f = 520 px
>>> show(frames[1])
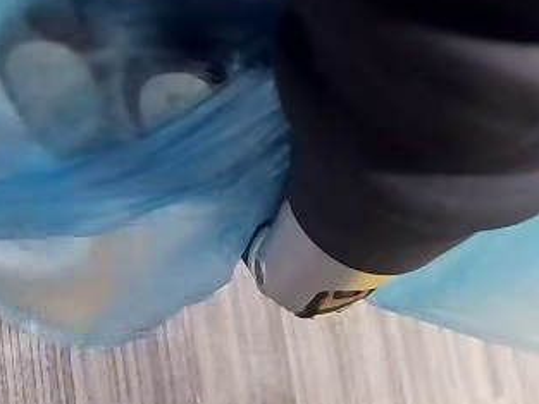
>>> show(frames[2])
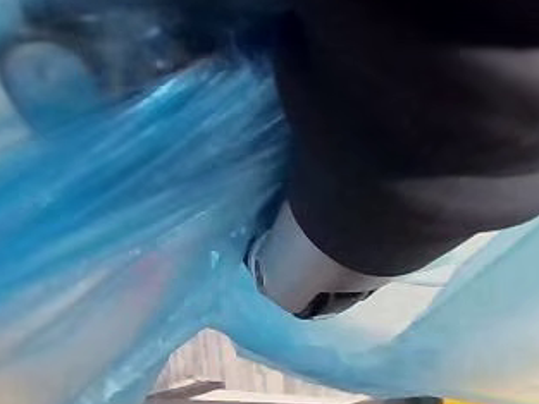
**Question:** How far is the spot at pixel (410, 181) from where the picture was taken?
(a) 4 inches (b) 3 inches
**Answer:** b

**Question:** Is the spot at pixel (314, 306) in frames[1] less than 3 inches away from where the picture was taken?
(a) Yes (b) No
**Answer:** b

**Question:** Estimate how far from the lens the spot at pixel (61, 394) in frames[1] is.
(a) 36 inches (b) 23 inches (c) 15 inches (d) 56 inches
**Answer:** b

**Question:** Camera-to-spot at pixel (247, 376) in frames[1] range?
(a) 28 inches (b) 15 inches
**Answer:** a

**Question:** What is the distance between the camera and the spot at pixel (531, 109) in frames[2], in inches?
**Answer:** 3 inches

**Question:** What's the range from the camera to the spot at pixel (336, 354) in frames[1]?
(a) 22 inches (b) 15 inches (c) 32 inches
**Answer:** c

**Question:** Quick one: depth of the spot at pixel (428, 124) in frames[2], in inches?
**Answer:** 3 inches

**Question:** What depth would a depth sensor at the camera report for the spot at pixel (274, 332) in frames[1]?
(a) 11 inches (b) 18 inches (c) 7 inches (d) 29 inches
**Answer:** d

